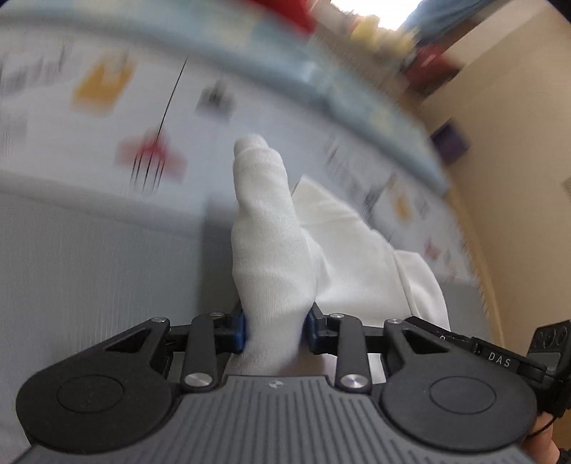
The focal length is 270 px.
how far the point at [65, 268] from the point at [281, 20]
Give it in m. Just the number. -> 0.725
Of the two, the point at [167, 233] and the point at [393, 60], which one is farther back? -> point at [393, 60]
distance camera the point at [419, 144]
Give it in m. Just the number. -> 0.976
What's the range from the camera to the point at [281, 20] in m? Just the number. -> 0.527
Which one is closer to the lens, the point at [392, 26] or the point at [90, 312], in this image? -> point at [90, 312]
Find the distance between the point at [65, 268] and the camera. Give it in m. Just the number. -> 0.154
